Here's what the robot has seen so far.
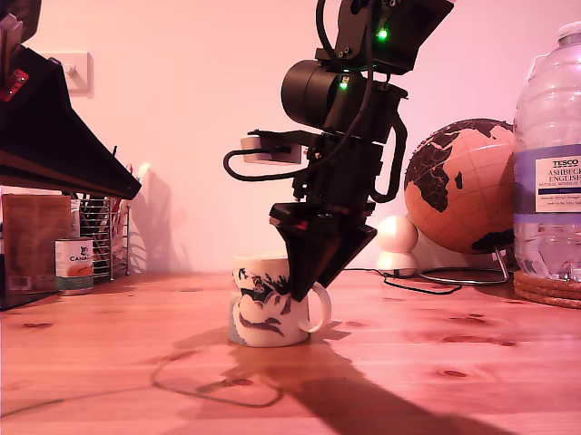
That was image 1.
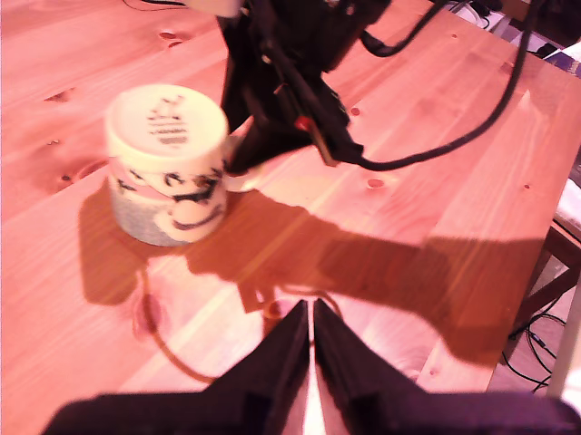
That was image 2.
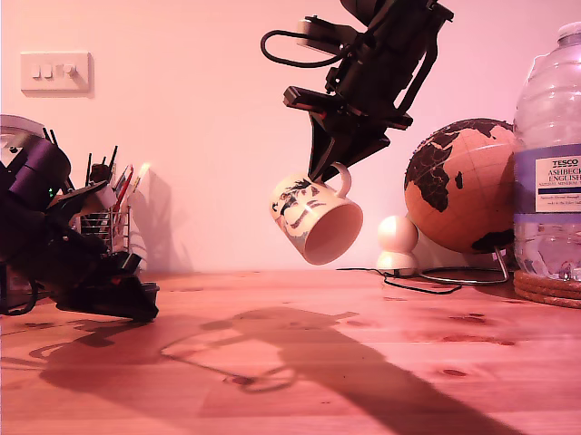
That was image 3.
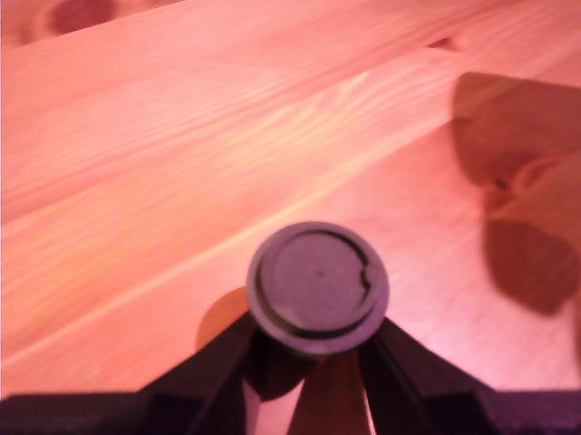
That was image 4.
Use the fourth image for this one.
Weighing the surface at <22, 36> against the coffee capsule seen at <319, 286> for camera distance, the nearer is the coffee capsule seen at <319, 286>.
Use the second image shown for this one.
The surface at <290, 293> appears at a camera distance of 29.5cm.
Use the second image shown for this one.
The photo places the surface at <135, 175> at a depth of 24.4cm.
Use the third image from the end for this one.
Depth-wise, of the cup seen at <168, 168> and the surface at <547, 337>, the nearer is the cup seen at <168, 168>.
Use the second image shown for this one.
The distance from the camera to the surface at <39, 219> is 28.8cm.
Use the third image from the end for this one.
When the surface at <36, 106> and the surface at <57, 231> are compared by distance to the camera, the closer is the surface at <57, 231>.
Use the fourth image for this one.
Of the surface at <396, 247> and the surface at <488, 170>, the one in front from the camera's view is the surface at <396, 247>.
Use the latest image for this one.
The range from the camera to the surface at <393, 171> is 18.0cm.
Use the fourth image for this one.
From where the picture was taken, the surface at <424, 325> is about 14.6cm away.
